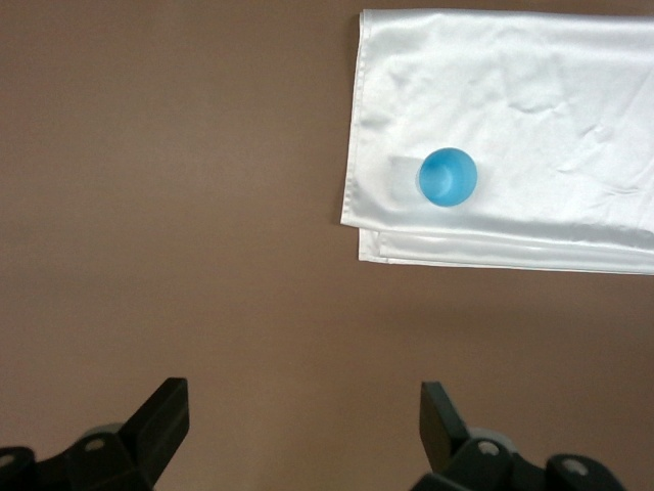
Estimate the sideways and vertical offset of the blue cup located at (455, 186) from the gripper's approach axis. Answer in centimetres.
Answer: Move the gripper 17.5 centimetres right and 11.4 centimetres up.
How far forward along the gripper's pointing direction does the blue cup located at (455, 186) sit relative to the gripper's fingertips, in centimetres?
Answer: 37.1 centimetres forward.
